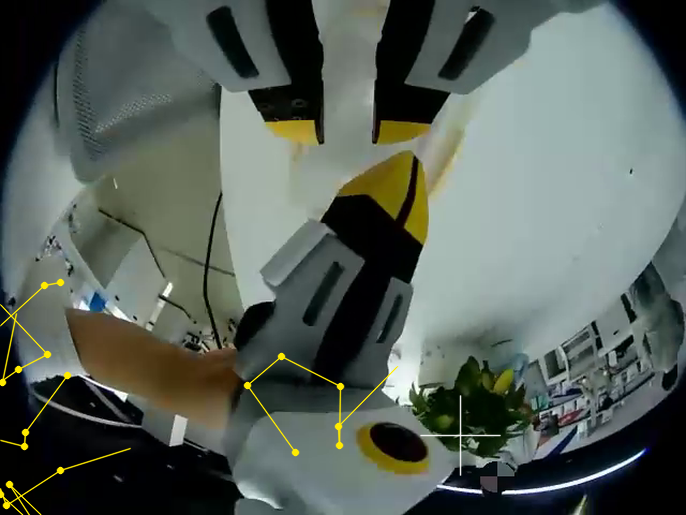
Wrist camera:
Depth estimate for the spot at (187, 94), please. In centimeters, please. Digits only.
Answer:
15
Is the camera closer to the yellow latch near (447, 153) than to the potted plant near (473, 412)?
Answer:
yes
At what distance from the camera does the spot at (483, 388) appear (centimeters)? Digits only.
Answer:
36
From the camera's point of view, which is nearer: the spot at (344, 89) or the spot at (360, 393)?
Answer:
spot at (360, 393)
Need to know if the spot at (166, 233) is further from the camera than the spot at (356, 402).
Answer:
yes
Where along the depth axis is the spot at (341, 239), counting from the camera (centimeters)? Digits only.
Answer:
9
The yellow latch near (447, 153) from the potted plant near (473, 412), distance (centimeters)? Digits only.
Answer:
51
